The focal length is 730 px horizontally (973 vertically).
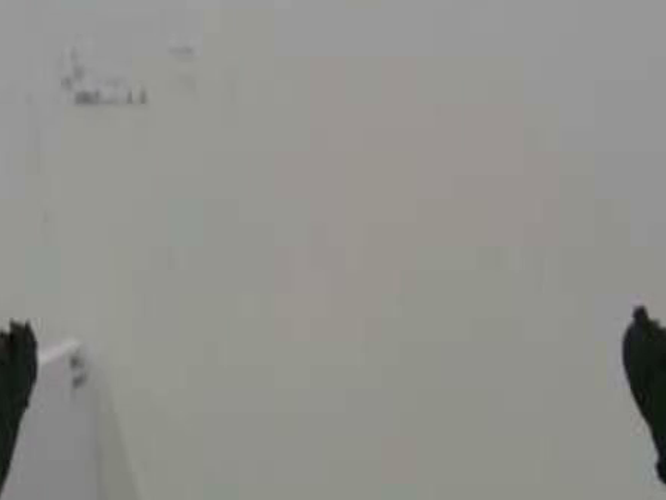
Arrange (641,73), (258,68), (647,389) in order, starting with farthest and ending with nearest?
(258,68)
(641,73)
(647,389)

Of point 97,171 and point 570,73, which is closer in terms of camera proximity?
point 570,73

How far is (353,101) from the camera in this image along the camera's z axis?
767mm

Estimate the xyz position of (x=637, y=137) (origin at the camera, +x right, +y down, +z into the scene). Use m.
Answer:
(0.264, -0.072, 0.670)

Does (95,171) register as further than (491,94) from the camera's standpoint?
Yes

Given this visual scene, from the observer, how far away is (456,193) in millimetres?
739

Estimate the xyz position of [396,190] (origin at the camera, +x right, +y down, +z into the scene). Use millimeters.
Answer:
(63, -45, 761)

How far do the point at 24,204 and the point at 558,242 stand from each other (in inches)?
26.97

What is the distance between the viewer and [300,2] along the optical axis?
776mm

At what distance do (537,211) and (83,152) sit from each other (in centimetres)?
55.3

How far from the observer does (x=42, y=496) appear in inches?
33.74

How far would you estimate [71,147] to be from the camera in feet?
3.02

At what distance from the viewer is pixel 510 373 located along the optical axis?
2.427 ft

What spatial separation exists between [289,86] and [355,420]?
28.5 centimetres

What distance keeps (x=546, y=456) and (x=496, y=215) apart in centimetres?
19.0

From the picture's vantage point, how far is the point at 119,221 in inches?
35.64

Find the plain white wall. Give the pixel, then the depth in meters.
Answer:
(395,189), 0.762 meters

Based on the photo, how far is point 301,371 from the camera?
32.82 inches
